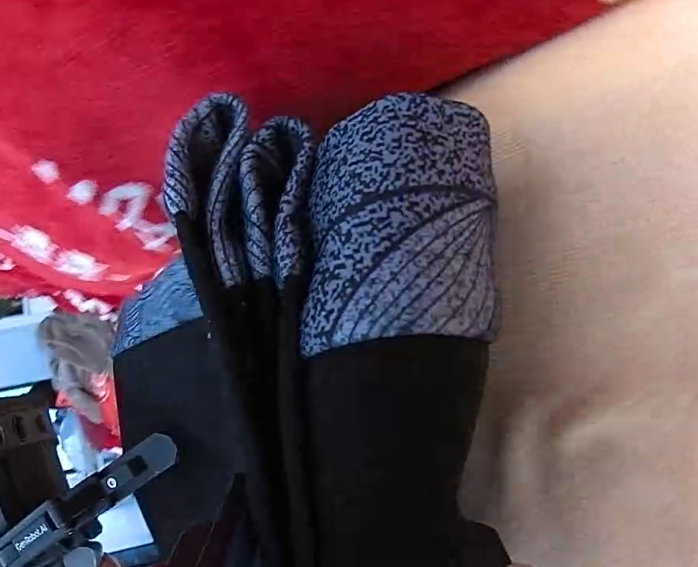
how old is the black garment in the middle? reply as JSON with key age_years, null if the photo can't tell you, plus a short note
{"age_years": null, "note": "can't tell age from the photo"}
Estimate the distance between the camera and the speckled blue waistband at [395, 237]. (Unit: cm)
It's roughly 10.1 cm from the lens.
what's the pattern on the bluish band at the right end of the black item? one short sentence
It has dark speckles with a fan of curved dark lines below them.
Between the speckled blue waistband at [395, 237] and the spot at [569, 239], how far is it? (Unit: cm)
My estimate is 6.7 cm.
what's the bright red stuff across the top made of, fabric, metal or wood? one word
Fabric
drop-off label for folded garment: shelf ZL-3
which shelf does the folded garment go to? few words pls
Shelf ZL-3
